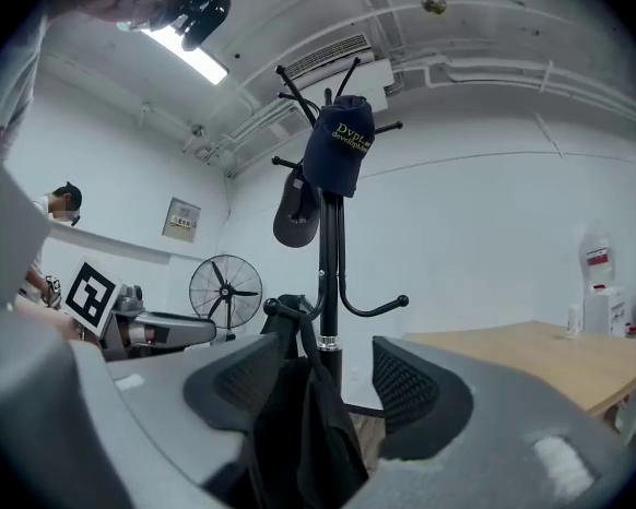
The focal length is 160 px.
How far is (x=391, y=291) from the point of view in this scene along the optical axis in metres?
1.155

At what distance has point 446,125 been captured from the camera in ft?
3.609

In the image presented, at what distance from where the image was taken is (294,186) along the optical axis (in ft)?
1.721

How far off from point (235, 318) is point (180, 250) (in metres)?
1.229

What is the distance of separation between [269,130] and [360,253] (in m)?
2.078

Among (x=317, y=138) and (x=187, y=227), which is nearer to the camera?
(x=317, y=138)

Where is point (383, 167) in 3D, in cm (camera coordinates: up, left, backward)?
(81.9, -60.5, -137.9)

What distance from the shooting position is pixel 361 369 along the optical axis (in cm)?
113.2

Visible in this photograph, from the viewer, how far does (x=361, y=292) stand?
127.1 cm

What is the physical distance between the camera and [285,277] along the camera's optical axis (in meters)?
1.659

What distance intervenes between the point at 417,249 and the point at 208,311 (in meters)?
2.058

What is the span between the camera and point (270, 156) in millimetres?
2252

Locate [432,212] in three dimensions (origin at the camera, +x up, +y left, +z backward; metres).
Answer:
(0.330, -0.887, -1.104)

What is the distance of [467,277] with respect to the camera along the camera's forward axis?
902mm

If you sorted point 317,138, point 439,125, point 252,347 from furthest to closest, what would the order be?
point 439,125, point 317,138, point 252,347

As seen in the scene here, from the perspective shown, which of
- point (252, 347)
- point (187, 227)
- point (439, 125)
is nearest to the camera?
point (252, 347)

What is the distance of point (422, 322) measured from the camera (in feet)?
3.285

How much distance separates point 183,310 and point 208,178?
6.535ft

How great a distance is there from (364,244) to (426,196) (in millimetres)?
656

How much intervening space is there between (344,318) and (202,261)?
2.120m

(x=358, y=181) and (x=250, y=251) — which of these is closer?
(x=358, y=181)

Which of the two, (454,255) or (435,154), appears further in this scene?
(435,154)

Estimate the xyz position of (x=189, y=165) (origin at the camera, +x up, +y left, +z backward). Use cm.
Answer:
(131.5, 191.2, -192.6)
